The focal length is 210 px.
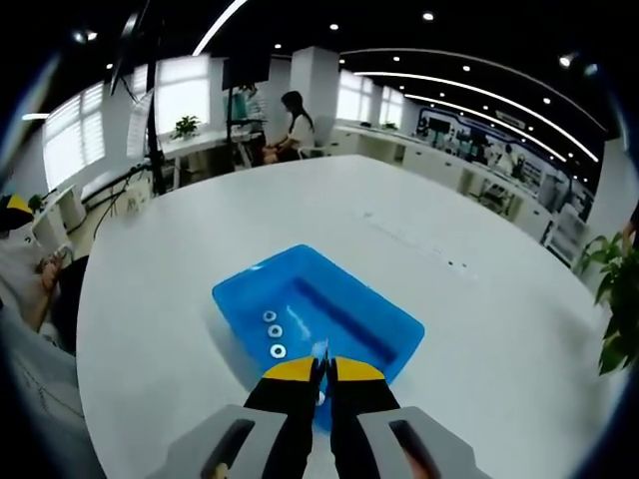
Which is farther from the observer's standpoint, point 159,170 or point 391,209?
point 159,170

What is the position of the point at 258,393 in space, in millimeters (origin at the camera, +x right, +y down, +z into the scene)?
(-23, 51, 63)

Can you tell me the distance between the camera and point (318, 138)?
1.924 m

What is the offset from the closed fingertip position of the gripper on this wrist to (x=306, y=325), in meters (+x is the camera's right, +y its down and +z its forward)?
(-0.021, 0.012, 0.090)

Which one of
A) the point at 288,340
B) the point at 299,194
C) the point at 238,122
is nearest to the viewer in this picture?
the point at 288,340

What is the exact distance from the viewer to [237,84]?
1166 mm

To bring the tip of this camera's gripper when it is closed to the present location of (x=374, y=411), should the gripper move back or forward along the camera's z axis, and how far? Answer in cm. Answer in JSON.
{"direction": "back", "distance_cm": 7.2}

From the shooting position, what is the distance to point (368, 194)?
0.544 meters

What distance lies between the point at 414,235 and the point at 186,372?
16.97 inches

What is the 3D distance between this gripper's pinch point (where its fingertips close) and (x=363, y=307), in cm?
8.9

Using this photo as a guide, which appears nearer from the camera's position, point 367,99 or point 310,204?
point 310,204

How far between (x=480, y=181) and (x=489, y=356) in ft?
15.116

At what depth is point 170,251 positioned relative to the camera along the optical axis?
11.45 inches

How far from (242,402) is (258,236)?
26.2 centimetres

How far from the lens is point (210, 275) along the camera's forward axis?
26.1 cm

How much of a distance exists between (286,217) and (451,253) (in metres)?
0.333

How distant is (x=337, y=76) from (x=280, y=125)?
65.71 inches

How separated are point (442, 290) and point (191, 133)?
3.147 m

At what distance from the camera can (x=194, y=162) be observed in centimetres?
222.6

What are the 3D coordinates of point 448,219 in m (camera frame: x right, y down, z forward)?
(0.341, -0.100, 0.486)

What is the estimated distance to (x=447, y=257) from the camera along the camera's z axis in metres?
0.342

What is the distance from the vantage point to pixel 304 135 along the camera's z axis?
1810mm

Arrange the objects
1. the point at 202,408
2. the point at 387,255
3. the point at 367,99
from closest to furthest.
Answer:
1. the point at 202,408
2. the point at 387,255
3. the point at 367,99

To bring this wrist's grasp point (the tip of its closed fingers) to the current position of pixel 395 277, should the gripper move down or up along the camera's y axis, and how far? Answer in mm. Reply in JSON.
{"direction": "up", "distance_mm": 30}

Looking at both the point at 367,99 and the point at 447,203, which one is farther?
the point at 367,99

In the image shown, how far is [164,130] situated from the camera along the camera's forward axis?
2556 millimetres

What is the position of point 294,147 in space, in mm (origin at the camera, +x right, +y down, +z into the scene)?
(-268, -1063, 1850)
